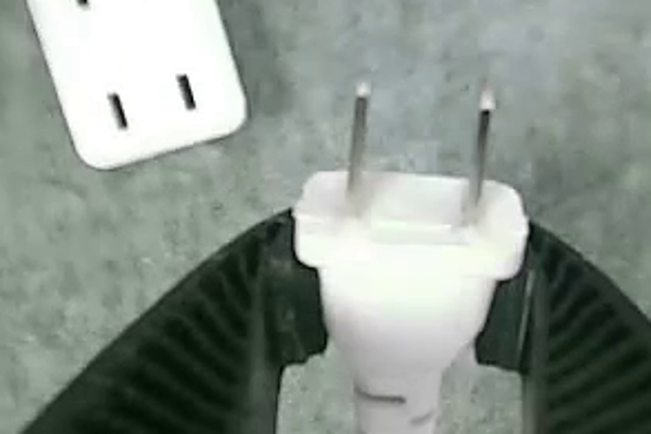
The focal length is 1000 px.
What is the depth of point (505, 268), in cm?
11.2
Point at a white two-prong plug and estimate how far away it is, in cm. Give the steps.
Pixel: (409, 250)
Edge pixels: (323, 300), (526, 240)
Size in the image = sqrt((526 - 323)^2 + (300 - 240)^2) = 212 px
Real size ≈ 2.4 cm
Distance from the camera = focal length * real size / size in the image = 1000 * 2.4 / 212 = 11.3 cm
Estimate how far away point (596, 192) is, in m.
0.218
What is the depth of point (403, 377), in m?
0.119
